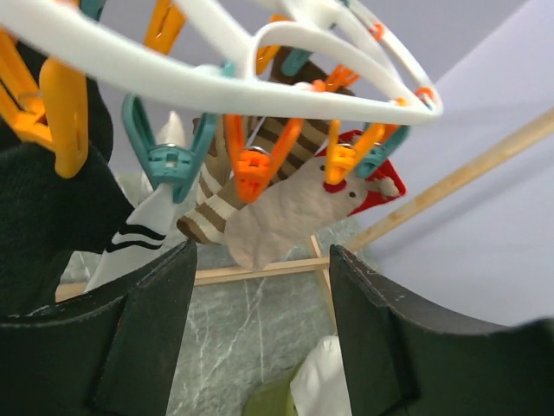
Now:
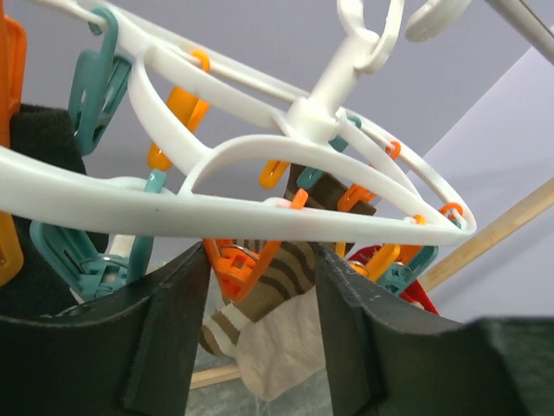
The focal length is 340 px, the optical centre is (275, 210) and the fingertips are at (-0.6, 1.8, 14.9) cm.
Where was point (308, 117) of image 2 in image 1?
[315, 1]
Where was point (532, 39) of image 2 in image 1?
out of view
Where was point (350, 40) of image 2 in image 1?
out of view
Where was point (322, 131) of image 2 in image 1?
[325, 15]
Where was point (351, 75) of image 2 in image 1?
out of view
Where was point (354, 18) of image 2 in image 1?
out of view
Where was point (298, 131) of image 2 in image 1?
[306, 15]
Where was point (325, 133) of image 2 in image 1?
[327, 17]
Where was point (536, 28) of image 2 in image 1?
out of view
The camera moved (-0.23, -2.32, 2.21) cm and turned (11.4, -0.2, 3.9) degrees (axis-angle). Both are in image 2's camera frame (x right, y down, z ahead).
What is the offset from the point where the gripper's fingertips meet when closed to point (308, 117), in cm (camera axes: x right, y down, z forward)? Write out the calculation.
Same point in image 1: (315, 1)
Lens distortion: small
Without the rotation = (315, 1) rotated by (-11.4, 0.2, -3.9) degrees = (302, 83)
Shift in y = 83 - 117 = -34 px
Pixels from centre = 83 - 210 = -127 px
Depth = (focal length · move down - pixels from centre · move ahead) / shift = (340 · (-2.32) - (-127) · 2.21) / (-34) = (-788.8 - (-280.67)) / (-34) = -508.13 / (-34) = 14.9 cm
Right of the camera = (x - centre x) · depth / focal length = (308 - 275) · 14.9 / 340 = 1.4 cm
Down from the camera = (y - centre y) · depth / focal length = (117 - 210) · 14.9 / 340 = -4.1 cm
Offset = (right, down, depth) - fingertips = (1.4, -4.1, 14.9) - (-0.6, 1.8, 14.9) = (2.0, -5.9, 0.0) cm
Between the fingers? no
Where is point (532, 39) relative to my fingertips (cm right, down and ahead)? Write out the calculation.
Same point in image 1: out of view, so can't triangulate
Depth ≈ 19.1 cm
Right of the camera ≈ 14.6 cm
Down from the camera ≈ -9.7 cm
Offset = (right, down, depth) - fingertips = (14.6, -9.7, 19.1) - (-0.6, 1.8, 14.9) = (15.2, -11.5, 4.2) cm
Between the fingers? no
